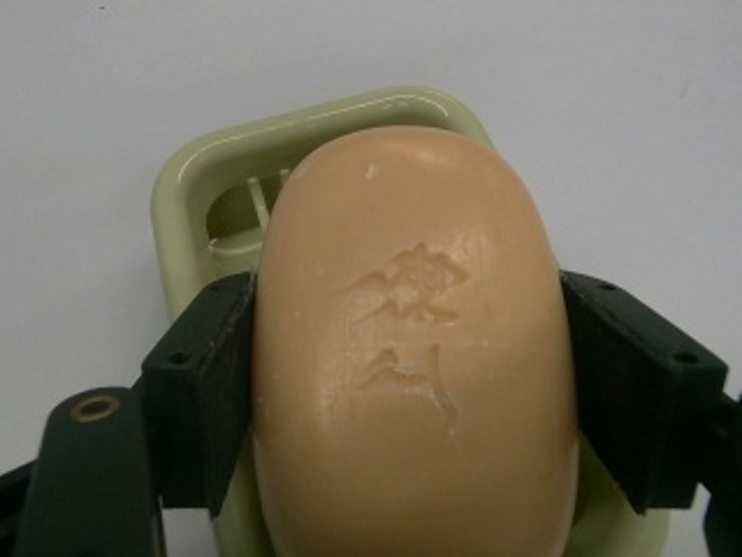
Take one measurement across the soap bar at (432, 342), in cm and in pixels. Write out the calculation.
True size ≈ 5.2 cm
Edge pixels: (253, 342), (569, 342)
Size in the image = 569 − 253 = 316 px
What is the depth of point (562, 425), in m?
0.08
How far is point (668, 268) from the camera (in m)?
0.15
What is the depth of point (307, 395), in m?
0.07
